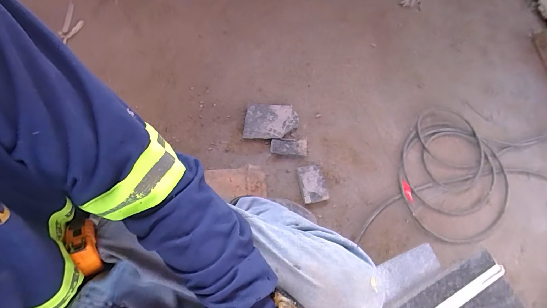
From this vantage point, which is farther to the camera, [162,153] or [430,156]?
[430,156]

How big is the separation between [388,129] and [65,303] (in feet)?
3.084

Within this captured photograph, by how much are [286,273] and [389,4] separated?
112.5cm

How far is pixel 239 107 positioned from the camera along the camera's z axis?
2.957 feet

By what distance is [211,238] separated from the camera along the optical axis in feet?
0.923

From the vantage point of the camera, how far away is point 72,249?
0.935 feet

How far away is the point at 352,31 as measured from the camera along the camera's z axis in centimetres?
105.3

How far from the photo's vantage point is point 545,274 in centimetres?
89.7

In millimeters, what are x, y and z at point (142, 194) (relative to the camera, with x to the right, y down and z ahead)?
(-124, 38, 255)

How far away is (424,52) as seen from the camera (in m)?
1.043

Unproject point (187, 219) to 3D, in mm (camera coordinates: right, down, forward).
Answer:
(-88, 66, 277)

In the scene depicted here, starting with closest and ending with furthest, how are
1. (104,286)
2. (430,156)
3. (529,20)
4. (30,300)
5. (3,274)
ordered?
(3,274), (30,300), (104,286), (430,156), (529,20)

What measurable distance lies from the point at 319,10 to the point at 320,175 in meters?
0.569

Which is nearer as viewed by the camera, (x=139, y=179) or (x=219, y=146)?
(x=139, y=179)

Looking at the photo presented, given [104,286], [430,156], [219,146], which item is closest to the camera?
[104,286]

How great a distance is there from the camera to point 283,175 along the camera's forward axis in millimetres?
881

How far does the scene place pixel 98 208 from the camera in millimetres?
257

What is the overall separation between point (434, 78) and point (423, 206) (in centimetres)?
46.3

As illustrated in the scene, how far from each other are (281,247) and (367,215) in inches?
24.21

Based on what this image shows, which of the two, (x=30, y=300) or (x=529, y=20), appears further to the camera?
(x=529, y=20)

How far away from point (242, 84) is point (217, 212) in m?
0.702

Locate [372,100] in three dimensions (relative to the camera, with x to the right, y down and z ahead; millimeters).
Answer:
(348, -188, 984)

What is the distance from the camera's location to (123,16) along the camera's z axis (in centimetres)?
92.1
